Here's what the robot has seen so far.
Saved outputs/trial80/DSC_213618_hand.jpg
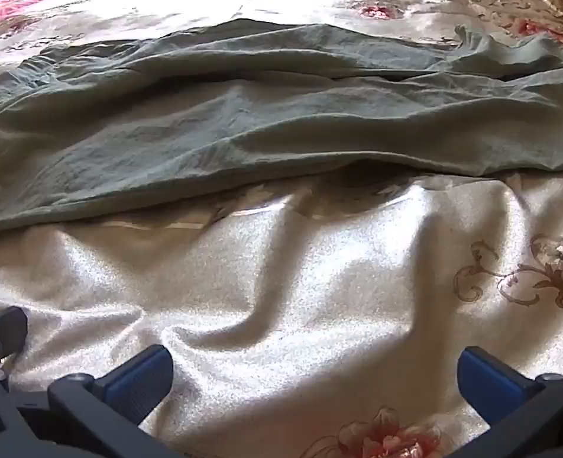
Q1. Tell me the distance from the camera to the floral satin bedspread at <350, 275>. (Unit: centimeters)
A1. I'd estimate 21.0 centimetres.

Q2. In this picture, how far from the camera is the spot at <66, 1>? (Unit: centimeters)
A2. That's 92.2 centimetres.

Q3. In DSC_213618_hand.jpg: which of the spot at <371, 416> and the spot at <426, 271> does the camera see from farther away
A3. My answer is the spot at <426, 271>.

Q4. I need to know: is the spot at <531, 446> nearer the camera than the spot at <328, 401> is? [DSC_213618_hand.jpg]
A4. Yes.

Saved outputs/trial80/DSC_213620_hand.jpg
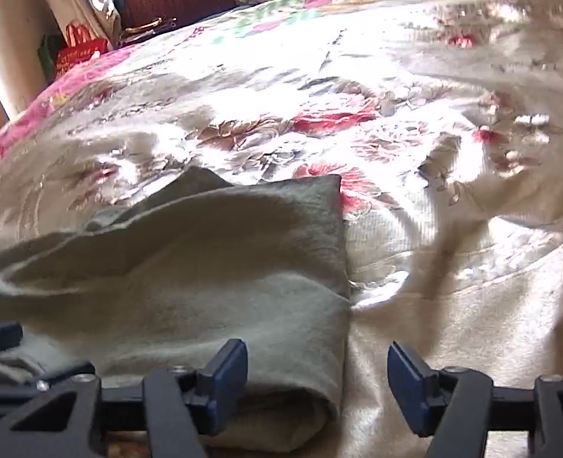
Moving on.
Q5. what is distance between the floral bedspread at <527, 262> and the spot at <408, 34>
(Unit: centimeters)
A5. About 53.5 centimetres, straight-line.

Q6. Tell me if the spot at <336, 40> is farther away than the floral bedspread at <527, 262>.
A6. Yes.

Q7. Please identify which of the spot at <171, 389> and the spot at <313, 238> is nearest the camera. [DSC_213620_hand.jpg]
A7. I'd say the spot at <171, 389>.

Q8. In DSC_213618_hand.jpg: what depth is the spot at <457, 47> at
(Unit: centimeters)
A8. Depth: 50.0 centimetres.

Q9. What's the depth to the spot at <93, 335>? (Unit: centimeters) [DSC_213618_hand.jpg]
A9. Looks like 19.2 centimetres.

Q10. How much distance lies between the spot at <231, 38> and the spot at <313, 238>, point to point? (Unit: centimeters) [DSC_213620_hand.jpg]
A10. Estimated: 80.9 centimetres.

